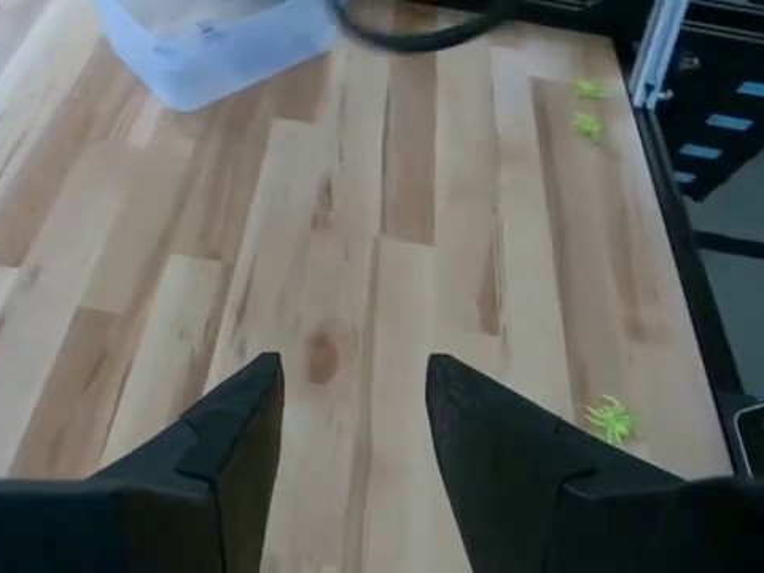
Q1. What is the up/down distance the TCP must travel in the tool frame to align with the green spider @ (608, 416), in inches? Tell me briefly.
A1. Target offset 4.9 inches down.

Q2. side-to-side offset of the green spider @ (608, 416) from fingertips
In inches, please. Tell me briefly.
A2. For the green spider @ (608, 416): 6.7 inches to the right.

Q3. find the forward offset of the green spider @ (608, 416) from the fingertips along the gripper's axis
In inches, please. Tell me briefly.
A3. About 6.8 inches along the axis.

